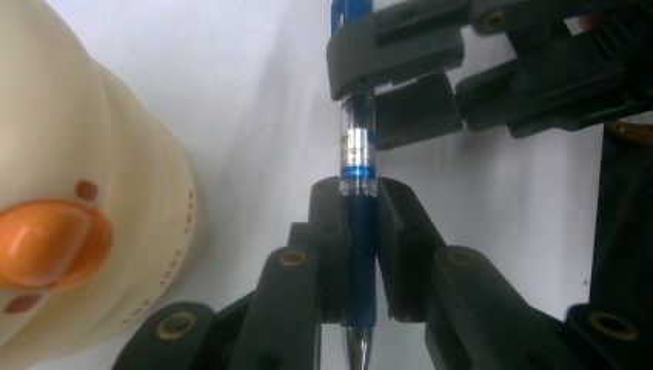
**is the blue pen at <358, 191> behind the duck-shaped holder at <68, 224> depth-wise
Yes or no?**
Yes.

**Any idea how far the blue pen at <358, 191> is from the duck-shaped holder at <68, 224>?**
6.3 centimetres.

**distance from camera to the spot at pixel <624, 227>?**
23.1 centimetres.

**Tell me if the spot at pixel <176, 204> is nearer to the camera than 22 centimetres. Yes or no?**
Yes.

